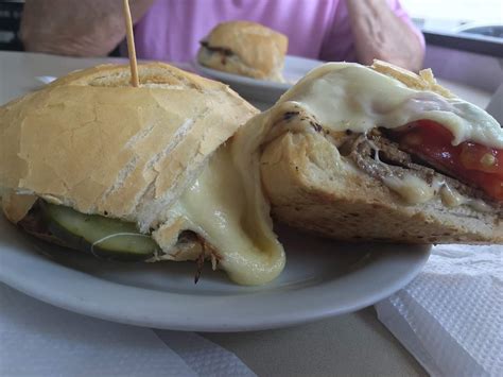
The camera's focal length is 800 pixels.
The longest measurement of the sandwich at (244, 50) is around 12 cm.
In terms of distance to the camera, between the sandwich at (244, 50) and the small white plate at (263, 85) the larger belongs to the sandwich.
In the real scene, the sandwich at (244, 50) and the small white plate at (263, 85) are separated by 17 cm, point to point.
